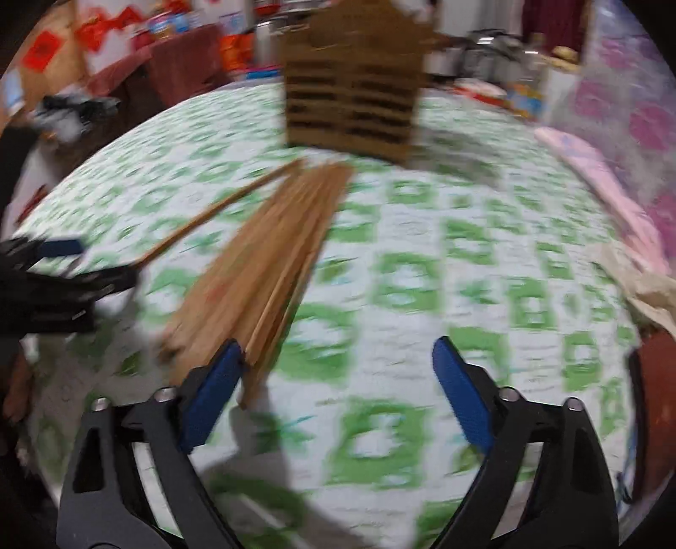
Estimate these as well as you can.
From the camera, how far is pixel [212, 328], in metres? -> 0.126 m
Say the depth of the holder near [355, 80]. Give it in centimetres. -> 19.2 cm
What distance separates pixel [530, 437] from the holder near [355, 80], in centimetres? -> 26.8 cm
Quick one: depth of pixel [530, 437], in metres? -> 0.048 m
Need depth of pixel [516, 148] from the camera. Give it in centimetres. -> 32.7 cm
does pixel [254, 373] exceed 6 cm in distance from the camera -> yes
